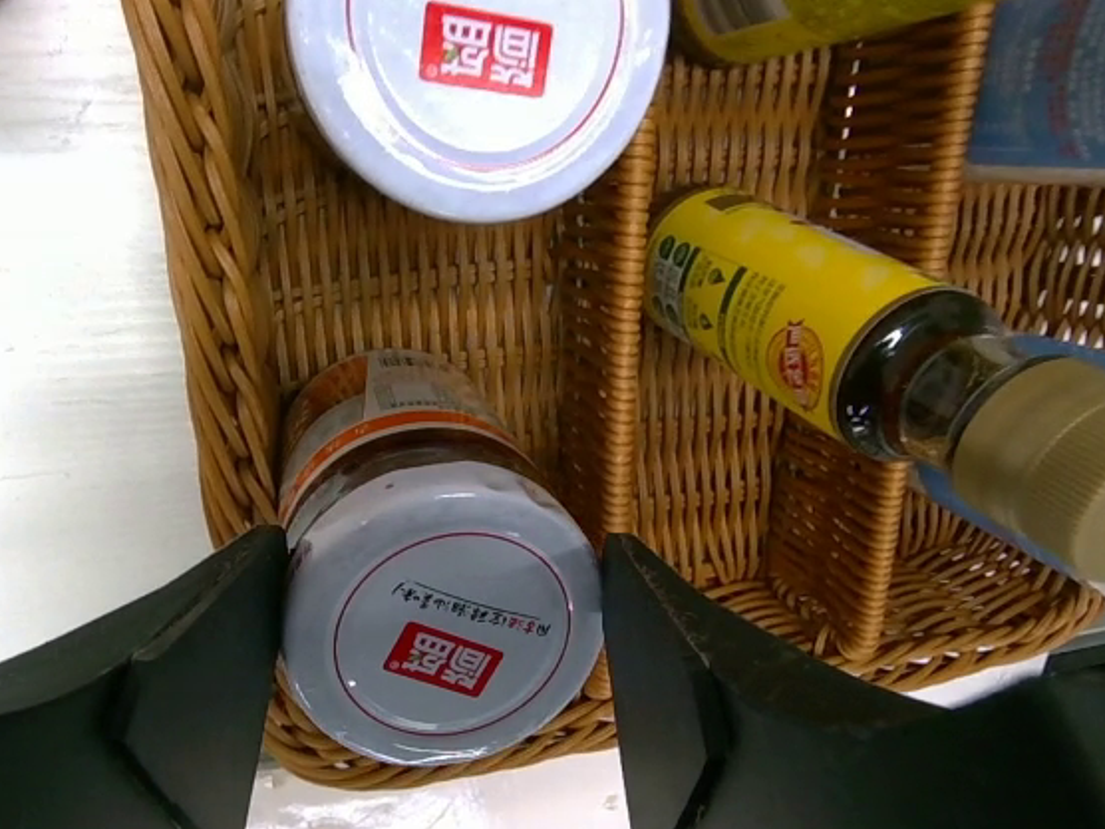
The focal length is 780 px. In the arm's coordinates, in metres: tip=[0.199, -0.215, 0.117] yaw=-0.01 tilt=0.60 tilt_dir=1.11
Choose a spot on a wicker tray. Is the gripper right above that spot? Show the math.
Wicker tray: at (299, 273)
Spot straight below the gripper: (443, 548)
Gap right in the picture ~ -0.017 m
Gap up in the picture ~ 0.041 m
Picture right, in the arm's axes = (cos(yaw), sin(yaw)) = (cos(-0.01), sin(-0.01)) = (1.000, -0.010)
Picture up, in the arm's axes = (-sin(yaw), cos(yaw)) = (0.010, 1.000)
Move = gap right * picture right + gap up * picture up = -0.017 * (1.000, -0.010) + 0.041 * (0.010, 1.000) = (-0.017, 0.041) m
Goal = tip + move = (0.199, -0.215) + (-0.017, 0.041) = (0.182, -0.174) m
Length of the move = sqrt((-0.017)**2 + 0.041**2) = 0.044 m
Lined up (within 0.02 m)? 0.044 >= 0.02, so no
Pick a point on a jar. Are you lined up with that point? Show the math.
Jar: at (479, 96)
Spot straight below the gripper: (443, 548)
Gap right in the picture ~ 0.006 m
Gap up in the picture ~ 0.078 m
Picture right, in the arm's axes = (cos(yaw), sin(yaw)) = (cos(-0.01), sin(-0.01)) = (1.000, -0.010)
Picture up, in the arm's axes = (-sin(yaw), cos(yaw)) = (0.010, 1.000)
Move = gap right * picture right + gap up * picture up = 0.006 * (1.000, -0.010) + 0.078 * (0.010, 1.000) = (0.007, 0.078) m
Goal = tip + move = (0.199, -0.215) + (0.007, 0.078) = (0.206, -0.137) m
Length of the move = sqrt(0.007**2 + 0.078**2) = 0.078 m
Lined up (within 0.02 m)? 0.078 >= 0.02, so no
